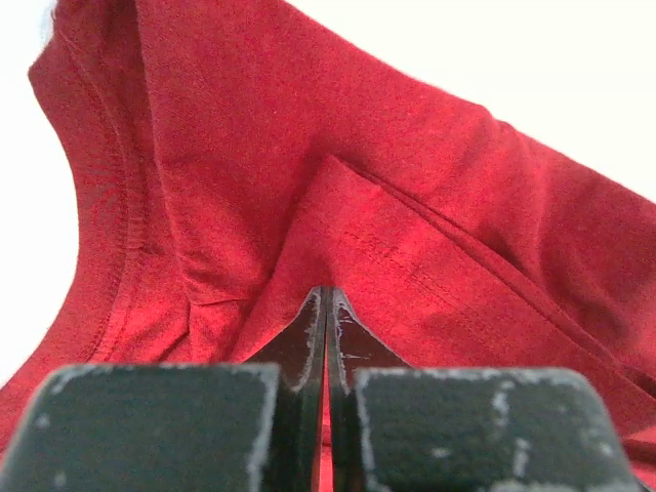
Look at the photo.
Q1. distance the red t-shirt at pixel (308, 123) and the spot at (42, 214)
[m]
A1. 0.101 m

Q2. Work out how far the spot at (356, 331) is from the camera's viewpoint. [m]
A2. 0.101 m

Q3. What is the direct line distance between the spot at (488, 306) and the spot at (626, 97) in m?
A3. 0.099 m

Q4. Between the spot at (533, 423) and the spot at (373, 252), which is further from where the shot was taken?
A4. the spot at (373, 252)

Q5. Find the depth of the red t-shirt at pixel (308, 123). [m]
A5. 0.137 m

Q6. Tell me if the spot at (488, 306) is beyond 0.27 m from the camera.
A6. nope

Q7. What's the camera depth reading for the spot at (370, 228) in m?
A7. 0.144 m

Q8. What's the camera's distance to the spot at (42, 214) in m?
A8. 0.144 m

